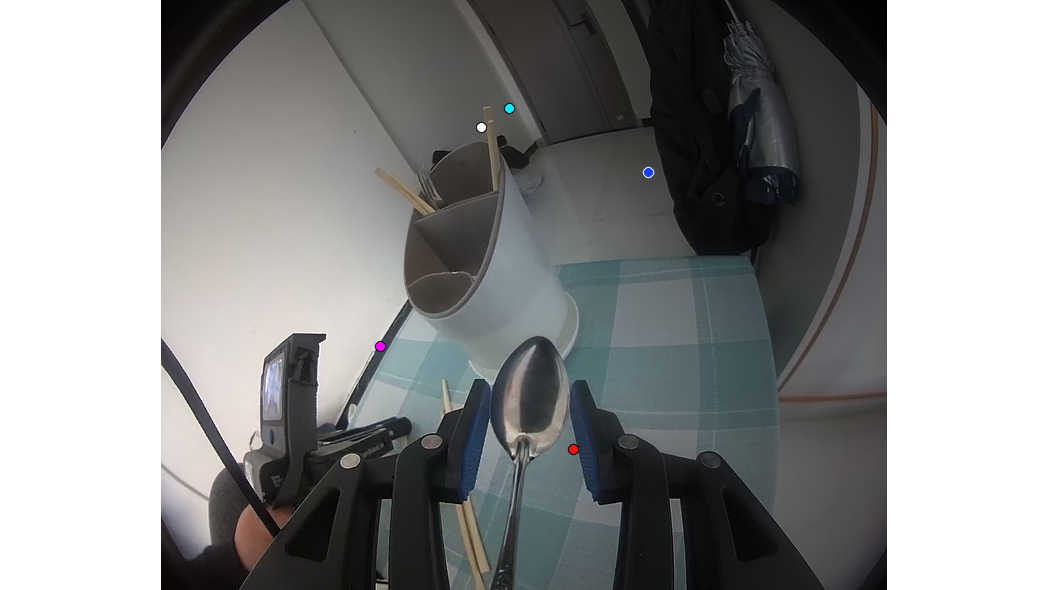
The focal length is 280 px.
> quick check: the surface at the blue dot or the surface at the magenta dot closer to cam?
surface at the magenta dot
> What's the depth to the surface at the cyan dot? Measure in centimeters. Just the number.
186.1
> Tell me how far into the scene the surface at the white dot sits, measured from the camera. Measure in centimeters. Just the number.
161.3
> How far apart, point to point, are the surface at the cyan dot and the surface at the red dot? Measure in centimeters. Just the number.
247.8
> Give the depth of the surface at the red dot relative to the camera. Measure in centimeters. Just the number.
18.8
